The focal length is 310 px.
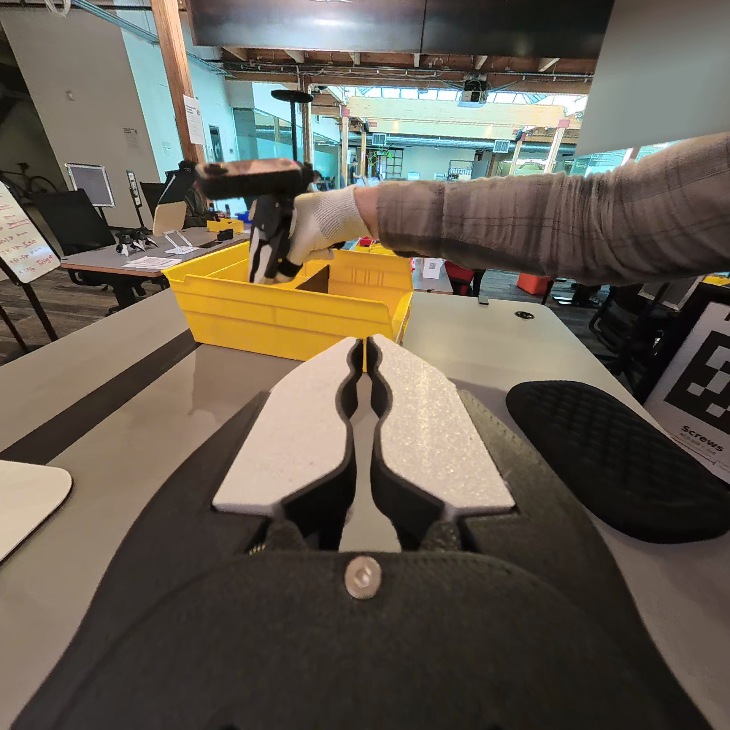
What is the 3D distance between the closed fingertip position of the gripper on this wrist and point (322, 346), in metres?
0.244

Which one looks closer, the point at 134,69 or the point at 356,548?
the point at 356,548

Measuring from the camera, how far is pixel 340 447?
0.076 m

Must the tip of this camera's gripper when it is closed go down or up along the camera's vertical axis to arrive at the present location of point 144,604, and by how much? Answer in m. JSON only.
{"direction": "down", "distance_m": 0.049}

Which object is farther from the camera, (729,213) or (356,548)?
(729,213)

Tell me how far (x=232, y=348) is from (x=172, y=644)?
0.415 meters

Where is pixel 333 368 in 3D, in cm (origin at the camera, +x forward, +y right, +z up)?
(10.5, -1.1, -0.1)

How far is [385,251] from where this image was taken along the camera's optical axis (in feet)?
6.730

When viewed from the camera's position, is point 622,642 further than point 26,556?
No

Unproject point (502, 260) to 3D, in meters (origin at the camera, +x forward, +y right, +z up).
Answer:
(0.379, 0.170, 0.129)

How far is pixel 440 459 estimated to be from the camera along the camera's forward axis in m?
0.073

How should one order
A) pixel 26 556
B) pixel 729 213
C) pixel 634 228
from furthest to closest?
pixel 634 228, pixel 729 213, pixel 26 556

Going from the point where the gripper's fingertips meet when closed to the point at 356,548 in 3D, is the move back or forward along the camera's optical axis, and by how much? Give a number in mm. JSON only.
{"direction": "forward", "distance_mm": 67}

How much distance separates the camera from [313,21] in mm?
3115

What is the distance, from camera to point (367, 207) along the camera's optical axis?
0.375m

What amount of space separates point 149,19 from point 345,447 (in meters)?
7.787

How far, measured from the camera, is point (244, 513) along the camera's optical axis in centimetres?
6.2

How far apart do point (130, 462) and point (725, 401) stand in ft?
2.768

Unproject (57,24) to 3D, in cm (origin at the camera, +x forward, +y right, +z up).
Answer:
(456.0, -458.3, 506.4)

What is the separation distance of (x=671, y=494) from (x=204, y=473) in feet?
1.086

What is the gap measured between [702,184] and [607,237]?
7.4 centimetres

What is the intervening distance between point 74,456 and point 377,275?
435 mm

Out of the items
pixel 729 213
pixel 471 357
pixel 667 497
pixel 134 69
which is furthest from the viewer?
pixel 134 69

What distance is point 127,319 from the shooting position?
0.481 m

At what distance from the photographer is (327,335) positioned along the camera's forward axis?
36.8cm

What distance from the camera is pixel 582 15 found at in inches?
111.01

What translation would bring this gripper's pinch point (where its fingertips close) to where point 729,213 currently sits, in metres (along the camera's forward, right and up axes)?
(0.118, 0.309, 0.118)
